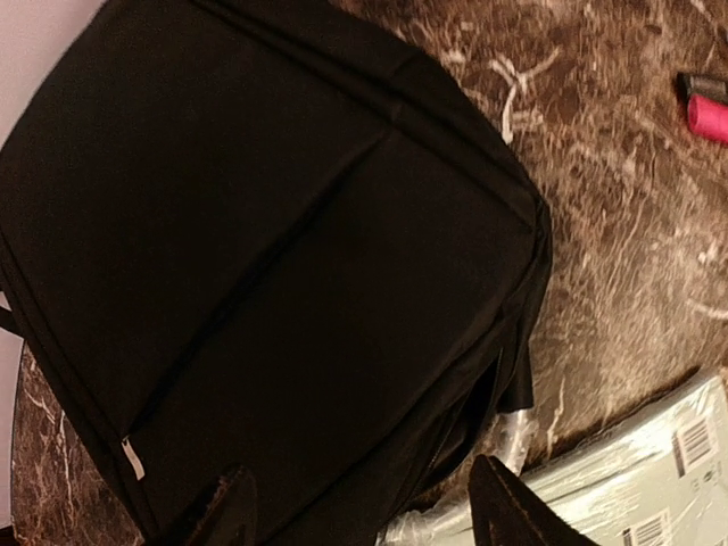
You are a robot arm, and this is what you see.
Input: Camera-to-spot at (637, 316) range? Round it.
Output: 19 cm.
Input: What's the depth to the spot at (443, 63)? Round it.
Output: 24 cm.
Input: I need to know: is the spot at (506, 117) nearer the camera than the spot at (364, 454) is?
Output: No.
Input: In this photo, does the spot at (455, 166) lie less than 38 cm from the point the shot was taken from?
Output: Yes.
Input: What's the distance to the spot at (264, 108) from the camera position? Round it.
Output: 19 cm.
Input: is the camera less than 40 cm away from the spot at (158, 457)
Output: Yes.
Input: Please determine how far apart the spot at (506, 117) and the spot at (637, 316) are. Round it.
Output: 15 cm.
